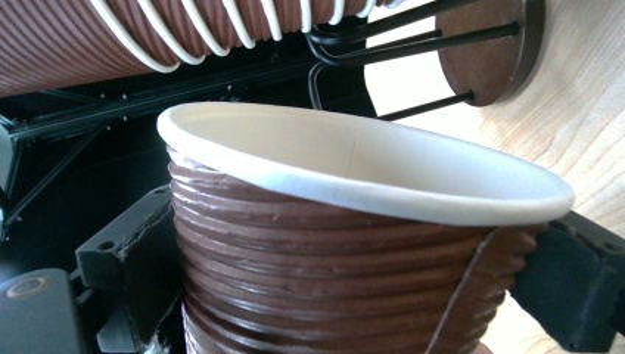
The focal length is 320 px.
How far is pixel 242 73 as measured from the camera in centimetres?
135.8

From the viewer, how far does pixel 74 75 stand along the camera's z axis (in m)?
0.136

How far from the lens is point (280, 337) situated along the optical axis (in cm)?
5.3

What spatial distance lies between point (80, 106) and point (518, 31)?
167.9 cm

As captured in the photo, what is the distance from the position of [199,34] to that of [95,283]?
103 mm

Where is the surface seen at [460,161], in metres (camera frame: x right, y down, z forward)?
(0.047, -0.005, 0.101)

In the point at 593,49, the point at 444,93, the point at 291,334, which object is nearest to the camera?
the point at 291,334

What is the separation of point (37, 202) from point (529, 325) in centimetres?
162.9

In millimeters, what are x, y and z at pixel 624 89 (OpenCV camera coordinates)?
(140, -39, 143)

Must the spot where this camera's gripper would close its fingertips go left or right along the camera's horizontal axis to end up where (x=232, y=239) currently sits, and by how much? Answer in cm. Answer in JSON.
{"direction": "left", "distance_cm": 2.1}

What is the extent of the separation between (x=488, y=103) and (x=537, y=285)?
18.9 cm

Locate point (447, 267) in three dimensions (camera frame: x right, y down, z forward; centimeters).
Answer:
(2.2, 1.5, 5.2)

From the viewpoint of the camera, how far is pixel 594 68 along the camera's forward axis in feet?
0.505

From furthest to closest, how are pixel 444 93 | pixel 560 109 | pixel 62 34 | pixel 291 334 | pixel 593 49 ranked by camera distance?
pixel 444 93
pixel 560 109
pixel 593 49
pixel 62 34
pixel 291 334

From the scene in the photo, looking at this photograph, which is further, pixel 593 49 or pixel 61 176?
pixel 61 176

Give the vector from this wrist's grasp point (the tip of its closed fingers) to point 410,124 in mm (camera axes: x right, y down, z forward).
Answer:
(123, -76, 315)

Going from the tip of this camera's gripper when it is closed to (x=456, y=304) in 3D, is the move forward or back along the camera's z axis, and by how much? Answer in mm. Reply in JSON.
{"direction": "back", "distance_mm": 57}

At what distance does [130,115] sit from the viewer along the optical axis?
4.473ft

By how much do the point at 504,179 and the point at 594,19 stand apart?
12.4cm

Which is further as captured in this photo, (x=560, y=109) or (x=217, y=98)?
(x=217, y=98)

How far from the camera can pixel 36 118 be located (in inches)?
54.53

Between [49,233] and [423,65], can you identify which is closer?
[423,65]

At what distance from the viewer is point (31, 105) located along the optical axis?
1.374 meters

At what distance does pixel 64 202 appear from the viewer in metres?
1.272

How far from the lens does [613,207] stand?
16.1 cm

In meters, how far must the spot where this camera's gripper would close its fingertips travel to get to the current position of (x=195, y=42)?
0.085

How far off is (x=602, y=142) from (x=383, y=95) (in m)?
0.377
